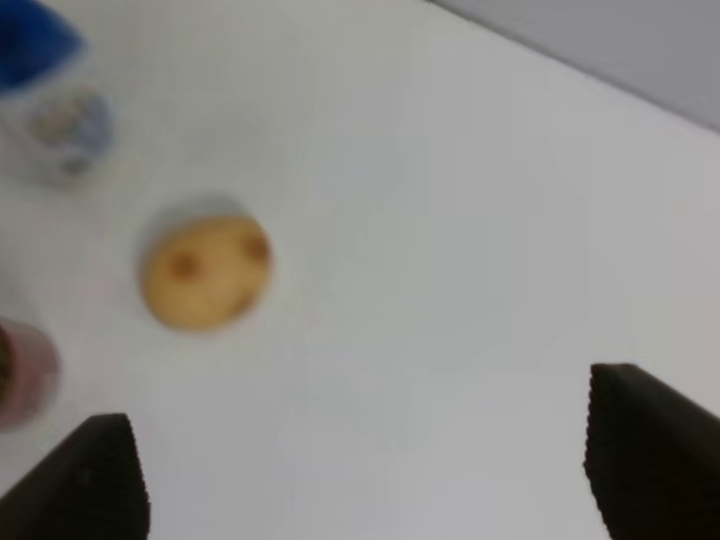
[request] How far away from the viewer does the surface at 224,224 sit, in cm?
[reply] Approximately 42.8 cm
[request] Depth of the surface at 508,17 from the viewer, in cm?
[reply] Approximately 47.6 cm
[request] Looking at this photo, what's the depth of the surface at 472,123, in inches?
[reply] Approximately 20.0 in
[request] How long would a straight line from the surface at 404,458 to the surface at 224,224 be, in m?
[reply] Approximately 0.178 m
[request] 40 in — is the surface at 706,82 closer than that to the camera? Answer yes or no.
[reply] Yes
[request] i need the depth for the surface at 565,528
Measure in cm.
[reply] Approximately 46.6 cm
